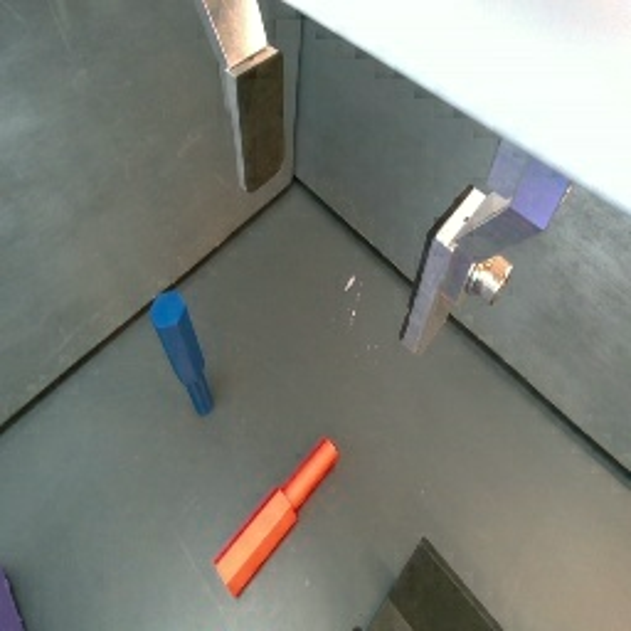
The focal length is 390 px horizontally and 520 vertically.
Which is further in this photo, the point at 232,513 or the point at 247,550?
the point at 232,513

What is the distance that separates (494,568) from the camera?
0.26 meters

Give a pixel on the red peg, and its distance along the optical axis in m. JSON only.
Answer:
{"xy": [277, 518], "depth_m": 0.259}

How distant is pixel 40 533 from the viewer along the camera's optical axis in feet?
0.90

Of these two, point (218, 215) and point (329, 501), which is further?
point (218, 215)

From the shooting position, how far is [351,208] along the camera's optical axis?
40.3 centimetres

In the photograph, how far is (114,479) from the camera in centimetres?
29.1

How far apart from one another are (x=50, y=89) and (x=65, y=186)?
5.8 centimetres

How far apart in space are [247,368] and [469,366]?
0.19m

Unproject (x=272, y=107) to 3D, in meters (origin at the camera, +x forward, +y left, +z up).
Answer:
(0.126, 0.012, 0.052)

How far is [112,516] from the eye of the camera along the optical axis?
10.98 inches

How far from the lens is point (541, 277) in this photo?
0.31 m

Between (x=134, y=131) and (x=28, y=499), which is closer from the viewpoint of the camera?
(x=28, y=499)

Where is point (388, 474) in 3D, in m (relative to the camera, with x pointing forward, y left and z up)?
(0.292, -0.061, -0.089)

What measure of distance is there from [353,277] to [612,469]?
0.24 m

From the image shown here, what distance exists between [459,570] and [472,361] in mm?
132

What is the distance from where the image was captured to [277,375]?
1.086ft

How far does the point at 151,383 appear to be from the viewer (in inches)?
12.93
